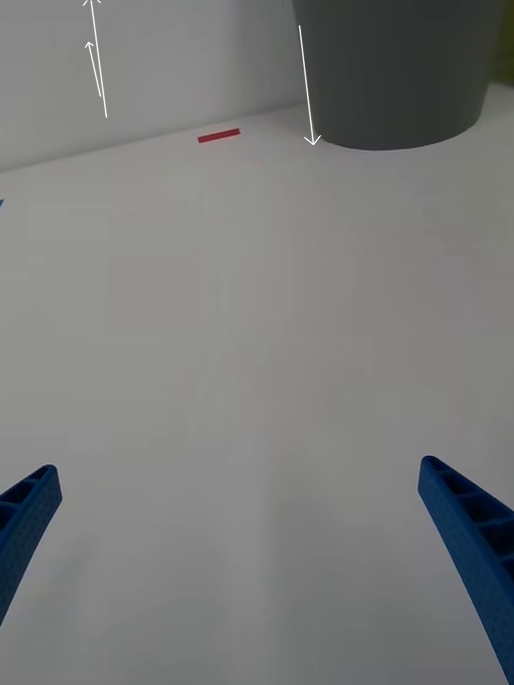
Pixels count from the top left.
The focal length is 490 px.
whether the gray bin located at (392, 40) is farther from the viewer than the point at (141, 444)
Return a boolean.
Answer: true
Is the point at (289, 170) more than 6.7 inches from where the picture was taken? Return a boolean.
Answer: true
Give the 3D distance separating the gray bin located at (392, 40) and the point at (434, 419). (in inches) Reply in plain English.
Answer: Going straight from the gray bin located at (392, 40) to the point at (434, 419) covers 11.9 inches.
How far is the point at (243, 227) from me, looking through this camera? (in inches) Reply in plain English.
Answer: In this image, the depth of the point at (243, 227) is roughly 14.4 inches.
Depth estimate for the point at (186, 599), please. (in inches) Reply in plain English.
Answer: The point at (186, 599) is at a depth of 6.9 inches.
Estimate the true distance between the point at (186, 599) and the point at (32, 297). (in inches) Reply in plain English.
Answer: The segment joining the point at (186, 599) and the point at (32, 297) has a length of 9.6 inches.
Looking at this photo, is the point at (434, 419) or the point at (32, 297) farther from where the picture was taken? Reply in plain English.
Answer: As for the point at (434, 419) and the point at (32, 297), the farther away is the point at (32, 297).
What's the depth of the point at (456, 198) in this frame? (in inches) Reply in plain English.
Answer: By my estimate, the point at (456, 198) is 13.7 inches from the camera.
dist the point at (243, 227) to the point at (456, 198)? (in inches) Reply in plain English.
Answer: Measured in 3D, the distance from the point at (243, 227) to the point at (456, 198) is 6.1 inches.
